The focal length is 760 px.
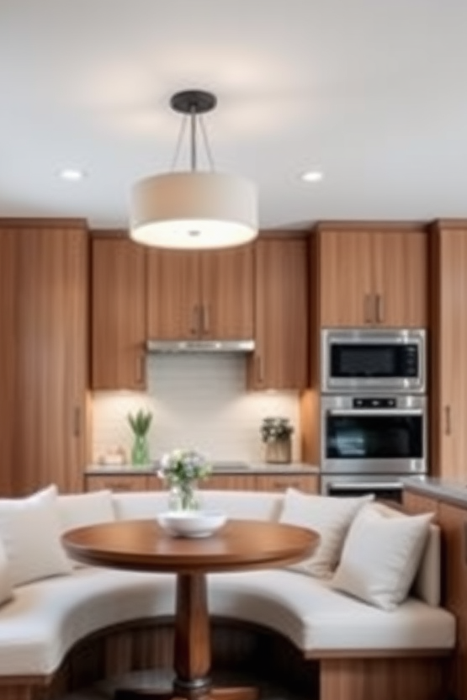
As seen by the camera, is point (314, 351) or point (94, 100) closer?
point (94, 100)

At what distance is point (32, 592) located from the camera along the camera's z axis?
3.10m

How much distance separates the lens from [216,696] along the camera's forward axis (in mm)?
3008

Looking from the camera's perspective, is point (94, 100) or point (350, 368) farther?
point (350, 368)

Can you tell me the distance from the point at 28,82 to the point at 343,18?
3.75ft

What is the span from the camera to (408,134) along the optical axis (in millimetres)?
3490

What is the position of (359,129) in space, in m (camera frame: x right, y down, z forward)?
(0.53, -0.93, 3.39)

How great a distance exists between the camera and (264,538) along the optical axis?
2878 mm

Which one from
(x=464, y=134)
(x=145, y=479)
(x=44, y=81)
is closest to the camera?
(x=44, y=81)

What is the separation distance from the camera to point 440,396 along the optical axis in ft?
16.0

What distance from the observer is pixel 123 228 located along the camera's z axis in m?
5.07

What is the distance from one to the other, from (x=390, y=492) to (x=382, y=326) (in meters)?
1.07

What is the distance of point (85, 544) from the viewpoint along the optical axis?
2.74 meters

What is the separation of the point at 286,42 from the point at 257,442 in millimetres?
3272

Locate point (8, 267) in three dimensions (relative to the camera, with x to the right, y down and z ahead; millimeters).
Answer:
(-1414, -516, 4734)

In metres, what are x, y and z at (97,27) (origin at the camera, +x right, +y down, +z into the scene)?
(-0.42, -0.98, 2.41)

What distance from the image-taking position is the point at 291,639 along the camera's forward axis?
3073 mm

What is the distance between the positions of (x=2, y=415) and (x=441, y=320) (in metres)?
2.83

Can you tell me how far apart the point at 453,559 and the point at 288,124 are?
192cm

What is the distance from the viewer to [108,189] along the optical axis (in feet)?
13.9

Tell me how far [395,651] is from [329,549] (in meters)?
0.65

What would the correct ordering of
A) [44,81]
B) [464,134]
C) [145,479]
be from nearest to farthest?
[44,81] → [464,134] → [145,479]

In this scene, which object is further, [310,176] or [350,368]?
[350,368]
